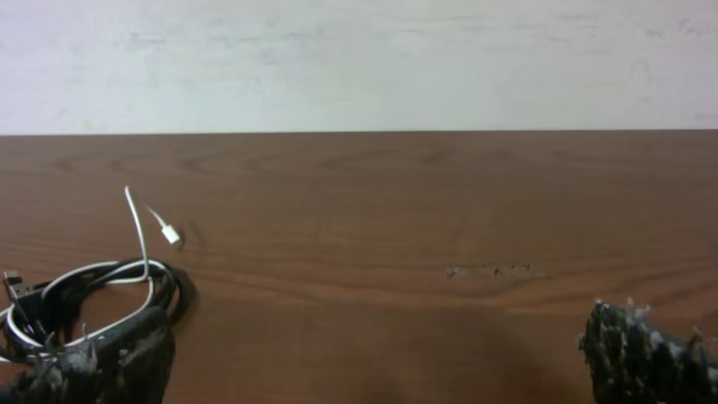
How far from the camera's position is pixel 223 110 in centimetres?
63.6

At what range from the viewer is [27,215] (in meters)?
0.486

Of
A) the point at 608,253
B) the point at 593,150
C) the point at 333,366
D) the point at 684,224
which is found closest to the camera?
the point at 333,366

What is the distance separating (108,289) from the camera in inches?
14.48

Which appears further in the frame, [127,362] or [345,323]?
[345,323]

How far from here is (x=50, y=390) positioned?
0.208 ft

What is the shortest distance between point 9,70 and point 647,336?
0.858 metres

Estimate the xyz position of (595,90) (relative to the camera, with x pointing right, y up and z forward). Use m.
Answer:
(0.325, 0.153, 0.550)

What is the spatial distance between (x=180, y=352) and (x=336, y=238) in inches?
6.56

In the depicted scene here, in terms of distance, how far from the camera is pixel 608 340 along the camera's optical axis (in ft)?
0.280

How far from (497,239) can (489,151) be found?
0.630ft

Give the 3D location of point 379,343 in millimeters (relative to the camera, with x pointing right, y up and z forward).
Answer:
(15, -102, 295)

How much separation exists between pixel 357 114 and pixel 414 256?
30.3cm

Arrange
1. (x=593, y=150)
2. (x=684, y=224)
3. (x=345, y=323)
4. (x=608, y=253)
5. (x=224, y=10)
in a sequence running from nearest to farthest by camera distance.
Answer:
1. (x=345, y=323)
2. (x=608, y=253)
3. (x=684, y=224)
4. (x=593, y=150)
5. (x=224, y=10)

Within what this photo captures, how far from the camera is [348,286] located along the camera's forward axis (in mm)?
347

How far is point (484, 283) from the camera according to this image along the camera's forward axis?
0.337 metres

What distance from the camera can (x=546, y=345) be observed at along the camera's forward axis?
0.282 meters

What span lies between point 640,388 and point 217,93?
25.19 inches

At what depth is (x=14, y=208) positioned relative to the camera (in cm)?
50.2

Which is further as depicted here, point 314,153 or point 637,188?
point 314,153

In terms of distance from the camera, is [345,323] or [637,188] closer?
[345,323]

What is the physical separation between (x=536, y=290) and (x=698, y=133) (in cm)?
42.1

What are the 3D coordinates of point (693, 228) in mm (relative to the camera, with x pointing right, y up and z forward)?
(314, -25, 374)
